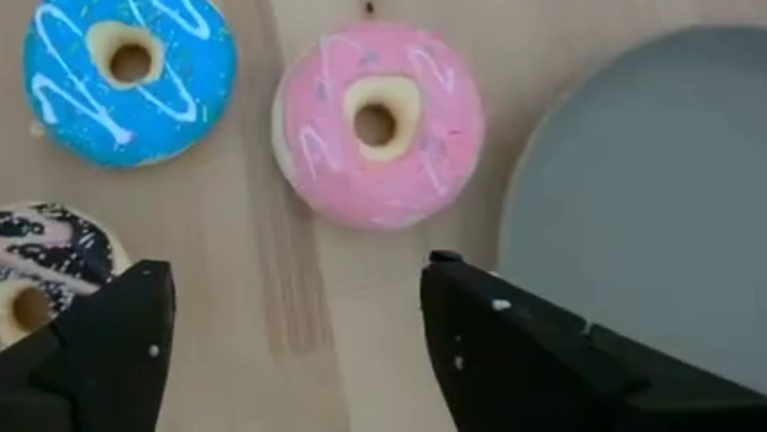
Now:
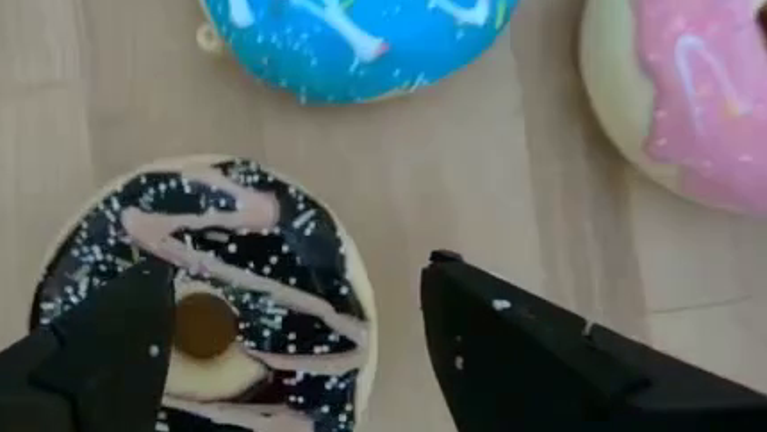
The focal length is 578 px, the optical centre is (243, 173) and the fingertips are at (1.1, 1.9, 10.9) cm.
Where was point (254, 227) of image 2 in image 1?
[55, 243]
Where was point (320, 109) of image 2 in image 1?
[111, 170]
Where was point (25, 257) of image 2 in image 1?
out of view
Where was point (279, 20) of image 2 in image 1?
[71, 120]
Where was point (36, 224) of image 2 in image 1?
out of view
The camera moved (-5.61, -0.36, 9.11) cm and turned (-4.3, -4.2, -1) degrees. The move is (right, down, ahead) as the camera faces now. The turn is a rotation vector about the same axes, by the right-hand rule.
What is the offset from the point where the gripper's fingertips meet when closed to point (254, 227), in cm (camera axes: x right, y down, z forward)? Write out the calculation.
Same point in image 1: (55, 243)
Lens distortion: small
With the camera's turn undone = (55, 243) rotated by (4.3, 4.2, 1) degrees = (101, 195)
Disparity in x = 101 - 254 = -153 px
Pixels from centre = 101 - 243 = -142 px
Depth = (focal length × move right - pixels from centre × move ahead) / disparity = (578 × (-5.61) - (-142) × 9.11) / (-153) = (-3242.58 - (-1293.62)) / (-153) = -1948.96 / (-153) = 12.7 cm
Right of the camera = (x - centre x) × depth / focal length = (254 - 243) × 12.7 / 578 = 0.2 cm
Down from the camera = (y - centre y) × depth / focal length = (227 - 173) × 12.7 / 578 = 1.2 cm
From the fingertips = (right, down, depth) - fingertips = (0.2, 1.2, 12.7) - (1.1, 1.9, 10.9) = (-0.9, -0.7, 1.8) cm
Would the fingertips close on that exact spot? no
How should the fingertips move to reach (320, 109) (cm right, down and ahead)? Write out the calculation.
Same point in image 1: (111, 170)
Lens distortion: small
With the camera's turn undone = (111, 170) rotated by (4.3, 4.2, 1) degrees = (155, 125)
Disparity in x = 155 - 320 = -165 px
Pixels from centre = 155 - 243 = -88 px
Depth = (focal length × move right - pixels from centre × move ahead) / disparity = (578 × (-5.61) - (-88) × 9.11) / (-165) = (-3242.58 - (-801.68)) / (-165) = -2440.9 / (-165) = 14.8 cm
Right of the camera = (x - centre x) × depth / focal length = (320 - 243) × 14.8 / 578 = 2.0 cm
Down from the camera = (y - centre y) × depth / focal length = (109 - 173) × 14.8 / 578 = -1.6 cm
From the fingertips = (right, down, depth) - fingertips = (2.0, -1.6, 14.8) - (1.1, 1.9, 10.9) = (0.9, -3.5, 3.9) cm
Would the fingertips close on that exact spot? no
